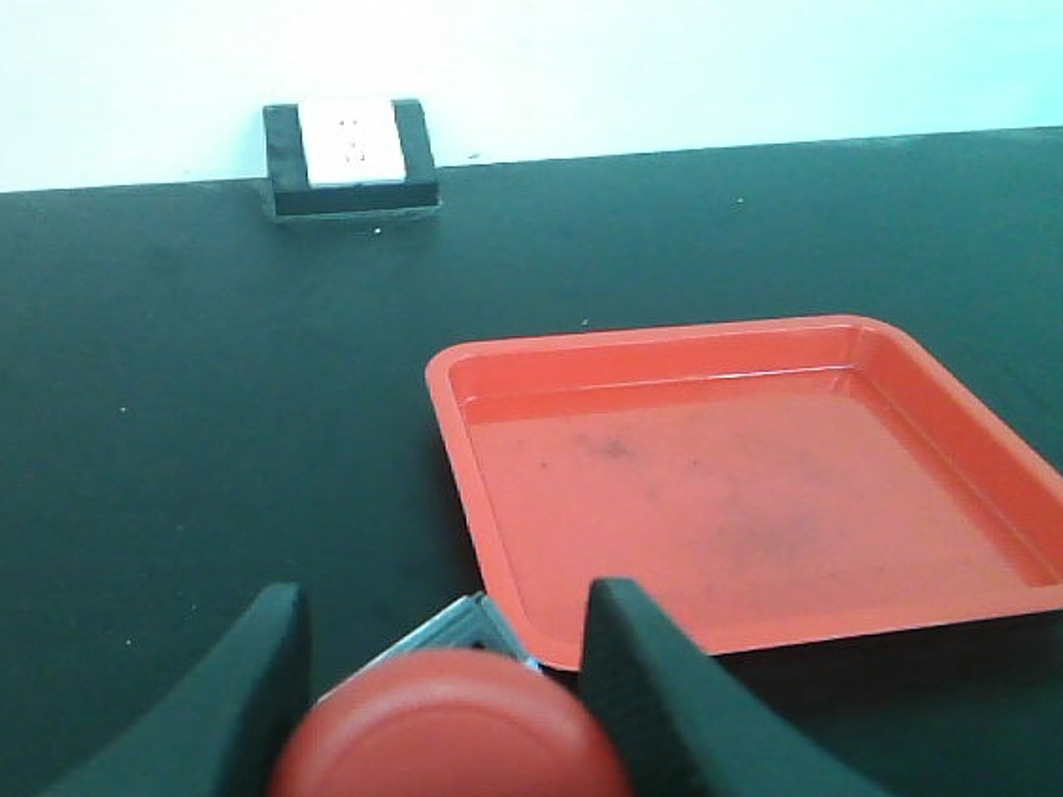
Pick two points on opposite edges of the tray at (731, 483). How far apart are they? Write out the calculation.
Physical size ≈ 32.9 cm
Edges: (465, 511), (1036, 453)
Size in the image = √((1036 − 465)² + (511 − 453)²) = 574 px
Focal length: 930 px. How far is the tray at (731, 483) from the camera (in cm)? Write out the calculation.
Distance = focal length × physical size / size in the image = 930 × 32.9 / 574 = 53.3 cm
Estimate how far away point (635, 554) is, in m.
0.497
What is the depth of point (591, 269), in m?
0.764
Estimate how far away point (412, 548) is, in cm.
49.9
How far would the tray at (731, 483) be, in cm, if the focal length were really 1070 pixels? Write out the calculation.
Distance = focal length × physical size / size in the image = 1070 × 32.9 / 574 = 61.3 cm
